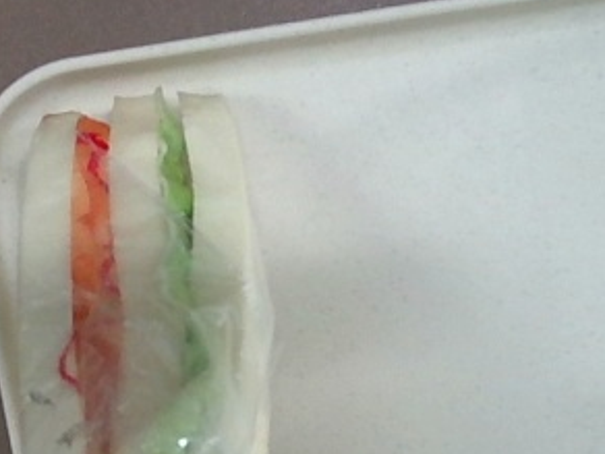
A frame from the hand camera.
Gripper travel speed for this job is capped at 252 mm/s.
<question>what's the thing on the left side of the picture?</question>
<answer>It's a sandwich in clear plastic wrap.</answer>
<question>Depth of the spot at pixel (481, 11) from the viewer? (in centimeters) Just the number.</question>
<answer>21.3</answer>
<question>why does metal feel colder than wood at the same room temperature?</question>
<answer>Metal conducts heat away from your skin faster than wood does.</answer>
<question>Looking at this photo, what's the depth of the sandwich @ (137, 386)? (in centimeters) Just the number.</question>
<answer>11.7</answer>
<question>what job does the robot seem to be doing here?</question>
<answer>It looks like handling packaged food, probably picking it from or placing it into a tray, though no motion is visible.</answer>
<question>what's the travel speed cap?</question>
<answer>252 mm/s</answer>
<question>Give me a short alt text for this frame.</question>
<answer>A plastic-wrapped sandwich with orange and green fillings sits at the left of a pale tray.</answer>
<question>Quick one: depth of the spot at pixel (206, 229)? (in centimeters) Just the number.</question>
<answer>13.3</answer>
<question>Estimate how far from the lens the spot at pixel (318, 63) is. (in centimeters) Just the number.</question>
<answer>21.3</answer>
